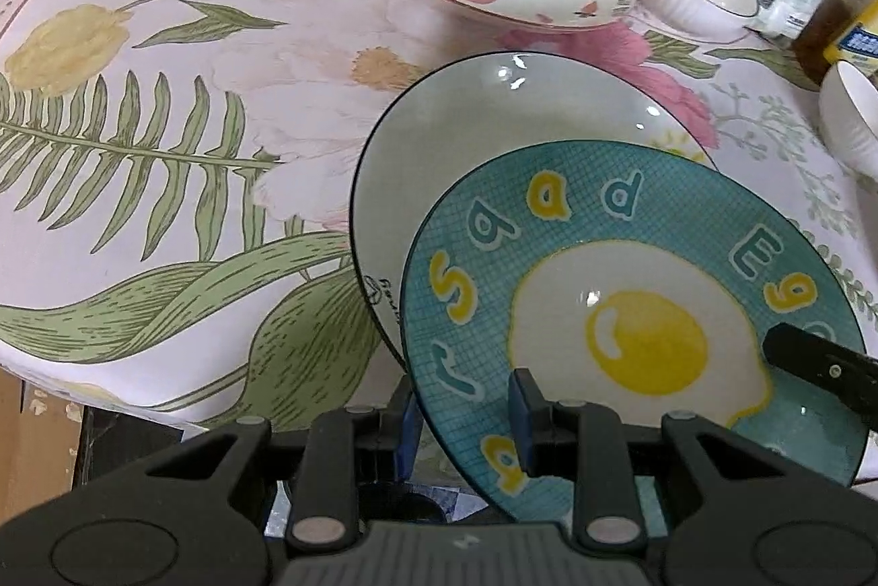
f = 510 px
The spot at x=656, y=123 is 36 mm above the work surface.
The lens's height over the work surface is 209 mm.
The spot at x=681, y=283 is 43 mm above the work surface.
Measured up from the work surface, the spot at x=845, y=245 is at 0 mm.
